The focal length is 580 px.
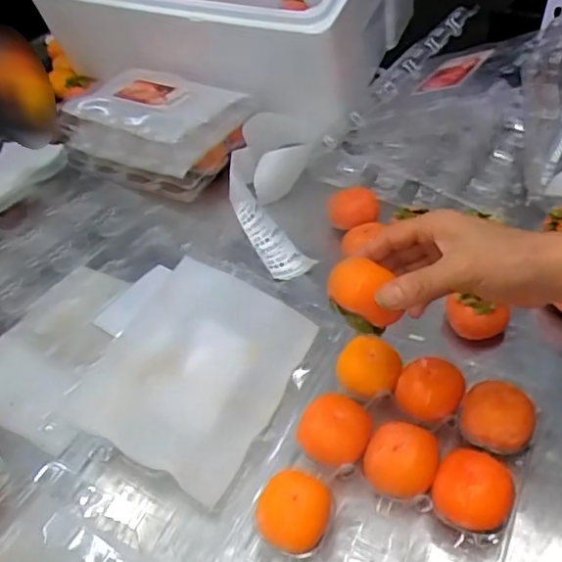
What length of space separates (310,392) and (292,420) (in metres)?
0.03

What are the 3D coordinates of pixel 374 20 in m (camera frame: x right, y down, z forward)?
(0.117, -0.325, 0.726)

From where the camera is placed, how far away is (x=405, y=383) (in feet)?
1.56

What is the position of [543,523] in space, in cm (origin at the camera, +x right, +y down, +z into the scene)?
(19.2, 17.7, 42.6)

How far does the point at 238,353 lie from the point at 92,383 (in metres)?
0.12

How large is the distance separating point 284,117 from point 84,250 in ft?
0.96

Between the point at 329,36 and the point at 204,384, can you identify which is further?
the point at 329,36

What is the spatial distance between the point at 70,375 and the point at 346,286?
0.29 meters

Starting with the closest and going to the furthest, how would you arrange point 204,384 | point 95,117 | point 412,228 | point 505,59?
point 412,228 → point 204,384 → point 505,59 → point 95,117

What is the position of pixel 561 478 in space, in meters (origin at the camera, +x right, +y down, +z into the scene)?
(0.215, 0.151, 0.446)

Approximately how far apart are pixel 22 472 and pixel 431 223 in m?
0.39

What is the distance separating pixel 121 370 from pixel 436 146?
42.7 cm

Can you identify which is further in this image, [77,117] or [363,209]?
[77,117]

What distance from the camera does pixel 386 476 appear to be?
42.8cm

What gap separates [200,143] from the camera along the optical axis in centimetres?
66.1

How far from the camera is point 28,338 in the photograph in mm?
571

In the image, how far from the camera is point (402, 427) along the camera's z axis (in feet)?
1.43

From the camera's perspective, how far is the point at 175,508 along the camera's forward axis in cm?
45.1

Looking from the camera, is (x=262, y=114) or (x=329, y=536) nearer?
(x=329, y=536)

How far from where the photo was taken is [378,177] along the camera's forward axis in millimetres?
699

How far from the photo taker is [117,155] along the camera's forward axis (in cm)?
70.7

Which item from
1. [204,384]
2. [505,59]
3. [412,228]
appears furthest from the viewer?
[505,59]

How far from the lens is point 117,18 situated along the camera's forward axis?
750 millimetres
